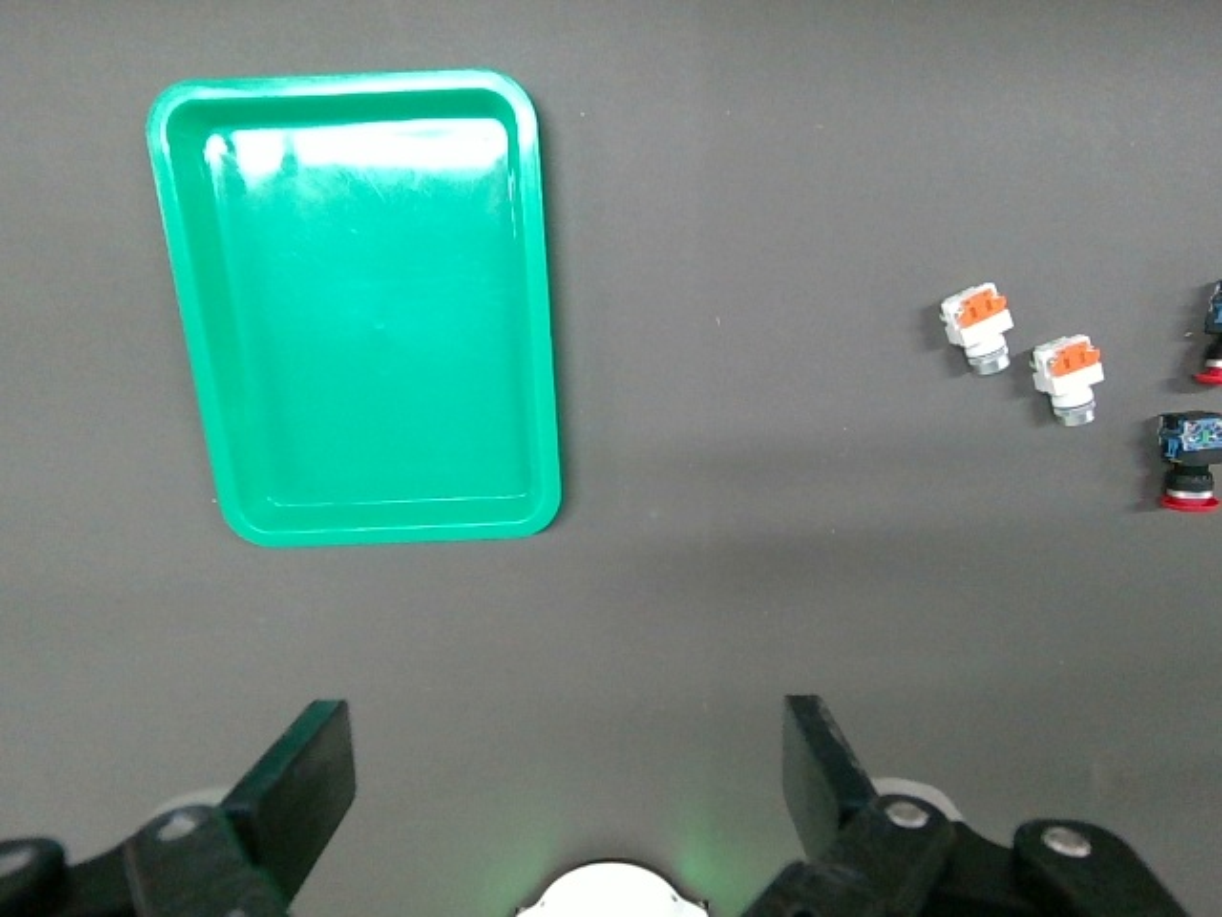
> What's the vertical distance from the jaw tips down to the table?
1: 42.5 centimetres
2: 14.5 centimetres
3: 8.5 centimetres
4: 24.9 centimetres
1
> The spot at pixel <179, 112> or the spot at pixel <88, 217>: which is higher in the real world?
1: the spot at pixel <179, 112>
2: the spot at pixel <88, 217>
1
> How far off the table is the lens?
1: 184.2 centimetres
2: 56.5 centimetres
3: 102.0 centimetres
2
